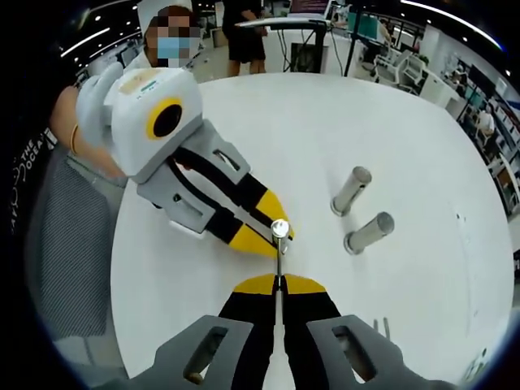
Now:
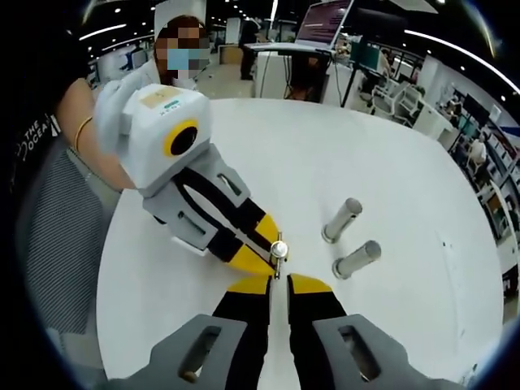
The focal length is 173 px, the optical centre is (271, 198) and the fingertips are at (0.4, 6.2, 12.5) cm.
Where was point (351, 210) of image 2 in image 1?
[360, 180]
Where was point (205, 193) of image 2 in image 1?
[203, 172]
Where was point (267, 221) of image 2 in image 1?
[270, 197]
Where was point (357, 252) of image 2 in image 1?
[369, 225]
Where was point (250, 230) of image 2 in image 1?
[252, 208]
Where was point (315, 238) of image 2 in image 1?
[324, 211]
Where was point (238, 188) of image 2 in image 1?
[236, 163]
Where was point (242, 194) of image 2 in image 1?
[241, 170]
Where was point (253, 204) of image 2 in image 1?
[253, 179]
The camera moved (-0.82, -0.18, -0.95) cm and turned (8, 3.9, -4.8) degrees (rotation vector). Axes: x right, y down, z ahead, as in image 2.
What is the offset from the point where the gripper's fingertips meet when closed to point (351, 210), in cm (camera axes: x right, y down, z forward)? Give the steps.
Match in image 1: (360, 180)
Lens distortion: small
Corrected for the turn = (360, 180) rotated by (-8, -3.9, 4.8) degrees = (346, 211)
Disparity in x = 346 - 351 = -5 px, too small to triangulate
Depth by eye: about 15.0 cm
Right of the camera: about 7.6 cm
Down from the camera: about 1.2 cm
From the fingertips = (right, down, depth) - fingertips = (7.6, 1.2, 15.0) - (0.4, 6.2, 12.5) = (7.2, -5.0, 2.5) cm
Between the fingers? no
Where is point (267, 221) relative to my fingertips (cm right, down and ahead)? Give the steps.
Match in image 1: (270, 197)
Lens distortion: small
Corrected for the turn = (270, 197) rotated by (-8, -3.9, 4.8) degrees = (257, 221)
Disparity in x = 257 - 267 = -10 px
Pixels from centre = 257 - 271 = -14 px
Depth = (focal length * move right - pixels from centre * move ahead) / disparity = (173 * (-0.82) - (-14) * (-0.95)) / (-10) = (-141.86 - 13.3) / (-10) = -155.16 / (-10) = 15.5 cm
Right of the camera = (x - centre x) * depth / focal length = (267 - 271) * 15.5 / 173 = -0.4 cm
Down from the camera = (y - centre y) * depth / focal length = (221 - 198) * 15.5 / 173 = 2.1 cm
From the fingertips = (right, down, depth) - fingertips = (-0.4, 2.1, 15.5) - (0.4, 6.2, 12.5) = (-0.8, -4.1, 3.0) cm
Between the fingers? no
